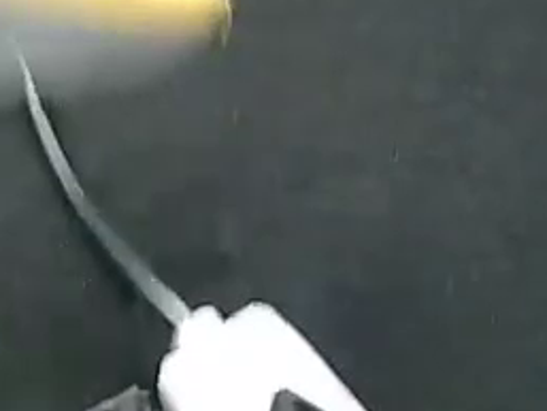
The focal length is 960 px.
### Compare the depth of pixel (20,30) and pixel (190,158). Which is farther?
pixel (190,158)

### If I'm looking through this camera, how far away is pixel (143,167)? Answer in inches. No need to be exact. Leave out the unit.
9

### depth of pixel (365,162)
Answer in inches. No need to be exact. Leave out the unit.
9

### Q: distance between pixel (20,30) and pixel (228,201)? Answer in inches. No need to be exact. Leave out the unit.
4

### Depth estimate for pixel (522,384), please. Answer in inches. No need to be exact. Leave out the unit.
8

